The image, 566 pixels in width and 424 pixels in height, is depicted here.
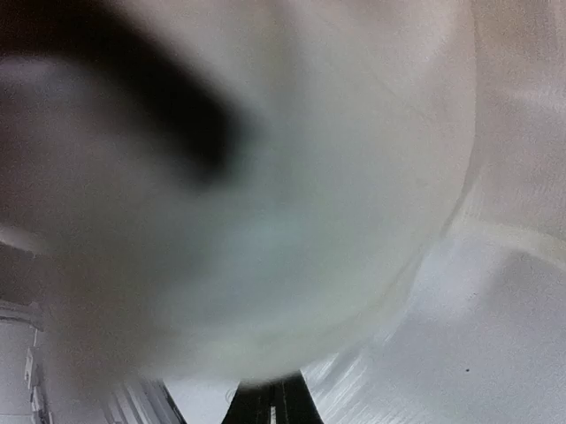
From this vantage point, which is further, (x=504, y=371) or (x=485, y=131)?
(x=485, y=131)

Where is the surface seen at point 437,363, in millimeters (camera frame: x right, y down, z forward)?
(68, 64, 105)

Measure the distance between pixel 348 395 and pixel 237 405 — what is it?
0.085 meters

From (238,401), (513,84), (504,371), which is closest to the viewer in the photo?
(238,401)

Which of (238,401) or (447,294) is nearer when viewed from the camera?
(238,401)

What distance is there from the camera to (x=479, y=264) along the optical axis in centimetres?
10.5

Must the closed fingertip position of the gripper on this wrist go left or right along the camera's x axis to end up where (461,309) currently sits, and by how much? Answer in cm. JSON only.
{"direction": "right", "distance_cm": 7.7}

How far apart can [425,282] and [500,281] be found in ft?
0.109

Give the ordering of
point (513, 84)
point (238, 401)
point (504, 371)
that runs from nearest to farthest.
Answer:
1. point (238, 401)
2. point (504, 371)
3. point (513, 84)

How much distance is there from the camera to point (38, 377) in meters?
0.434

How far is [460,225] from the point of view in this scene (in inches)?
4.51

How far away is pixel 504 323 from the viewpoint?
92 millimetres

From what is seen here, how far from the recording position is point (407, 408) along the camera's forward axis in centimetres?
10.6

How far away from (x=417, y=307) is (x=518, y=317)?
4.5cm

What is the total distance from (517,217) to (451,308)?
48mm

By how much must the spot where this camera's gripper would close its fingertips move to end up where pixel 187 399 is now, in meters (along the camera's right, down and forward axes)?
(-0.065, 0.086, 0.095)

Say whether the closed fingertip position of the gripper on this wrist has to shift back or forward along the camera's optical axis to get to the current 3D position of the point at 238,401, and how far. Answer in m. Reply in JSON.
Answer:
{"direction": "back", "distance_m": 0.028}

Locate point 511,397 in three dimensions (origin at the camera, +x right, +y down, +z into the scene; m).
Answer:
(0.094, 0.074, 0.080)

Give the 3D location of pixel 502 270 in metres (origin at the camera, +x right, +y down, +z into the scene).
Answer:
(0.092, 0.024, 0.099)

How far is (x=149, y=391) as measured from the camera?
0.687 ft

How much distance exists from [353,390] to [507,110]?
0.151 m

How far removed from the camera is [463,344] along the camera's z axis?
0.330ft

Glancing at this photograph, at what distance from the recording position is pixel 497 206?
10.6 centimetres

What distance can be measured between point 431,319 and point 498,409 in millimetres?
52

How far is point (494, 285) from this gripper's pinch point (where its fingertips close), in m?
0.092

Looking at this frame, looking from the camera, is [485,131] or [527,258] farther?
[485,131]

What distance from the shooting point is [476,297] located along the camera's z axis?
0.338 ft
